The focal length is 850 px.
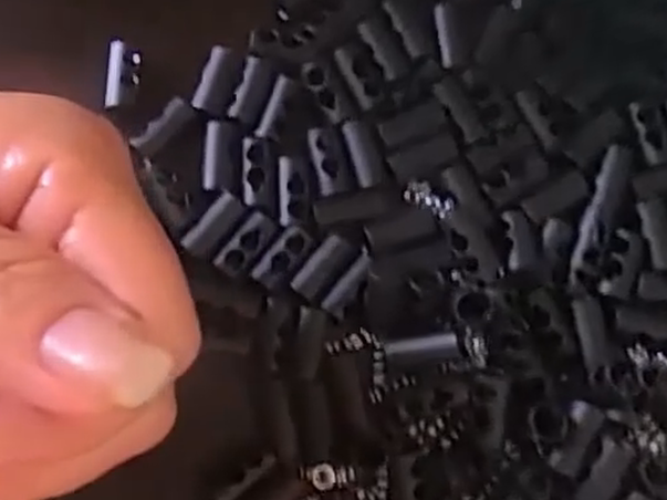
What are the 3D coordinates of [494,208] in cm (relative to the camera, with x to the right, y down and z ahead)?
(4.0, -1.1, 22.5)

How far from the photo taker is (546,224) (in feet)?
0.743

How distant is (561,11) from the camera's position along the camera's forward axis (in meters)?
0.240

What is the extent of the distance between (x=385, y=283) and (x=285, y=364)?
0.105 feet

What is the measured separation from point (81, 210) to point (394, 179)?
0.101 metres

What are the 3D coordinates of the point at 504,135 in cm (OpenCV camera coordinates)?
(4.4, -3.0, 23.0)

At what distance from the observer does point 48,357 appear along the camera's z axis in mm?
124

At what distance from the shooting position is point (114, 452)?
154 millimetres

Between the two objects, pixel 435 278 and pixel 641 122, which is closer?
pixel 435 278

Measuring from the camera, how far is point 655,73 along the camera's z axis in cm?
24.3

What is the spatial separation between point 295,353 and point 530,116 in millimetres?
88

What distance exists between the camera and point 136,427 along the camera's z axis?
0.497ft

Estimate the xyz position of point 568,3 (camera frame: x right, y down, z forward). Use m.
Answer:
(0.062, -0.066, 0.240)

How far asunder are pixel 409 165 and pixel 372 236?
22mm

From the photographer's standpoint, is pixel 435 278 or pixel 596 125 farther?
pixel 596 125

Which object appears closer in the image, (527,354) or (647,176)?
(527,354)

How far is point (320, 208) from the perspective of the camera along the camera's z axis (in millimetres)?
217

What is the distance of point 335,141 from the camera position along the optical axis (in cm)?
22.1

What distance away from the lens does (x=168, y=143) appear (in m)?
0.214

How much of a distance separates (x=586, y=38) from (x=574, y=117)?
0.90 inches
